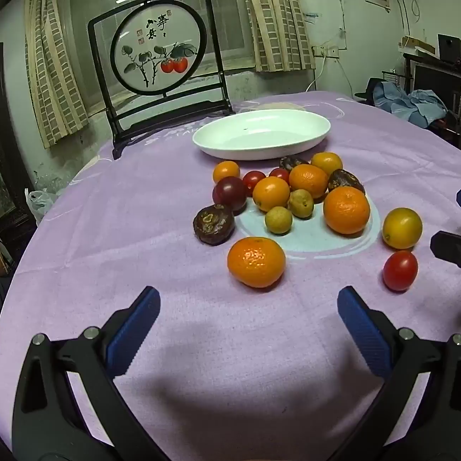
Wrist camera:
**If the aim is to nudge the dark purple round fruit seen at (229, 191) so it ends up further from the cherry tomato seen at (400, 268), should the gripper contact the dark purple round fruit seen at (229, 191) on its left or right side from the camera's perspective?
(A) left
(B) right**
B

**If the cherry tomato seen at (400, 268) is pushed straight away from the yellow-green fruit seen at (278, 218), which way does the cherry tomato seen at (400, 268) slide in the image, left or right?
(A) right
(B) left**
A

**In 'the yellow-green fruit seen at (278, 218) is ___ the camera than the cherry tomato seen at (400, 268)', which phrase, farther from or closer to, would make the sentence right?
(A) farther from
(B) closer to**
A

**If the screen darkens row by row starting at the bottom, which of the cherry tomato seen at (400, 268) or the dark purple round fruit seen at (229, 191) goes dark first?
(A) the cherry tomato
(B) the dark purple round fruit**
A

